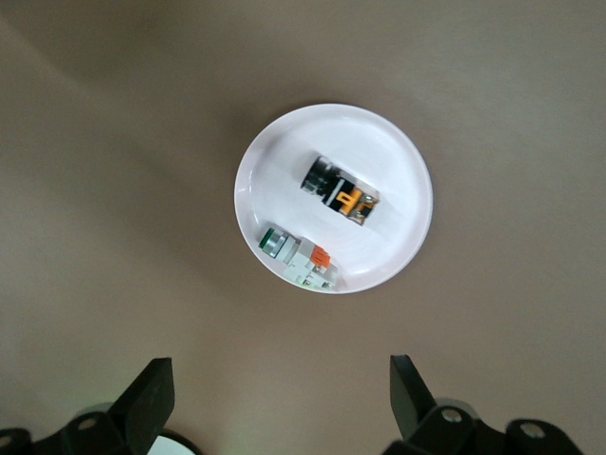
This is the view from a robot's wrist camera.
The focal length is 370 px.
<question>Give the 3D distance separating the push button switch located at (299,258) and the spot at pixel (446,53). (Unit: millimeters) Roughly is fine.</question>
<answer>218 mm</answer>
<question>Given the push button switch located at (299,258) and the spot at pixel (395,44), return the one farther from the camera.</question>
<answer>the push button switch located at (299,258)</answer>
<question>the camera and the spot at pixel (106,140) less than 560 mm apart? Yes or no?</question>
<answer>yes</answer>
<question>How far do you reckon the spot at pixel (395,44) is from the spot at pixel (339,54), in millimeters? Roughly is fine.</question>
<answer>47 mm</answer>
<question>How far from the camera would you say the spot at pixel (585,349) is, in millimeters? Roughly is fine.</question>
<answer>368 mm</answer>
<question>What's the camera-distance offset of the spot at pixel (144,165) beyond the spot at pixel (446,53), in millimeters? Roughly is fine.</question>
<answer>80 mm</answer>
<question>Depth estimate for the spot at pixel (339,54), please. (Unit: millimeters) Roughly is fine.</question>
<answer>315 mm</answer>
